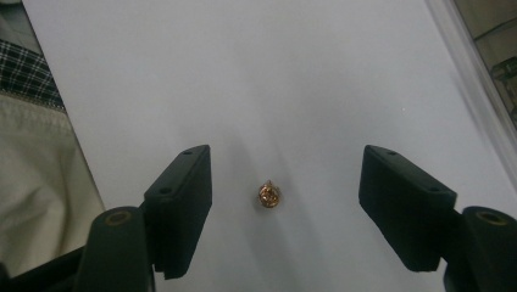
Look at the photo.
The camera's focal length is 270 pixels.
**How much jaw opening does the small gold trinket require? Use centimetres.**
1.2 cm

**Tell me how far into the scene the small gold trinket sits, measured from the camera. Use centimetres.**
14.0 cm

